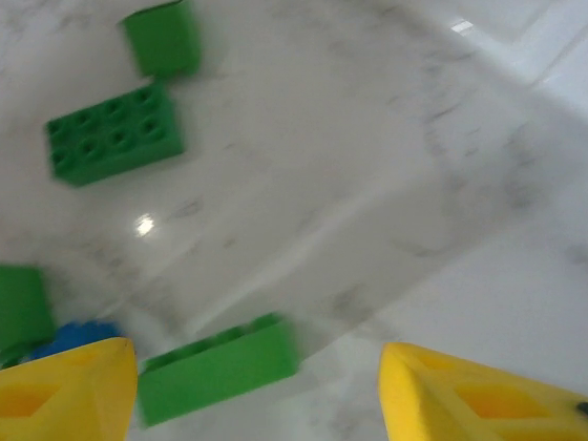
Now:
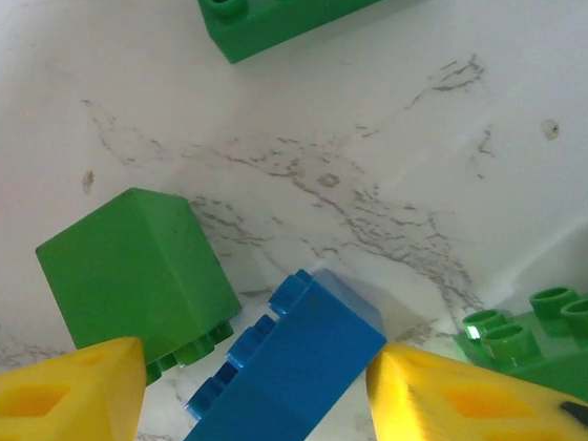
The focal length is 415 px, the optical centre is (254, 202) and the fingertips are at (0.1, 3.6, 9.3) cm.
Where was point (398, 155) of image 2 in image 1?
[154, 250]
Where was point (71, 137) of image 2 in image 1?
out of view
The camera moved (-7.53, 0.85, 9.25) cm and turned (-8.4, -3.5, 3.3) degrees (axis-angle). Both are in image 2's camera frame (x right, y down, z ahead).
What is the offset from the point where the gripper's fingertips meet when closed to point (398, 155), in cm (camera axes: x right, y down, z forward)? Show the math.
In image 1: (154, 250)
Lens distortion: small
Without the rotation = (154, 250) rotated by (8.4, 3.5, -3.3) degrees = (182, 194)
Shift in x = 182 - 398 = -216 px
Pixels from centre = 182 - 254 = -72 px
Depth = (focal length * move right - pixels from centre * move ahead) / shift = (415 * (-7.53) - (-72) * 9.25) / (-216) = (-3124.95 - (-666)) / (-216) = -2458.95 / (-216) = 11.4 cm
Right of the camera = (x - centre x) * depth / focal length = (398 - 254) * 11.4 / 415 = 4.0 cm
Down from the camera = (y - centre y) * depth / focal length = (155 - 202) * 11.4 / 415 = -1.3 cm
From the fingertips = (right, down, depth) - fingertips = (4.0, -1.3, 11.4) - (0.1, 3.6, 9.3) = (3.9, -4.9, 2.1) cm
Would closing now pinch that exact spot? no
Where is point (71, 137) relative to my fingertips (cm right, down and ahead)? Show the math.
In image 1: out of view, so can't triangulate
Estimated depth ≈ 14.0 cm
Right of the camera = (x - centre x) * depth / focal length = (71 - 254) * 14.0 / 415 = -6.2 cm
Down from the camera = (y - centre y) * depth / focal length = (137 - 202) * 14.0 / 415 = -2.2 cm
From the fingertips = (right, down, depth) - fingertips = (-6.2, -2.2, 14.0) - (0.1, 3.6, 9.3) = (-6.3, -5.8, 4.7) cm
Would closing now pinch that exact spot? no
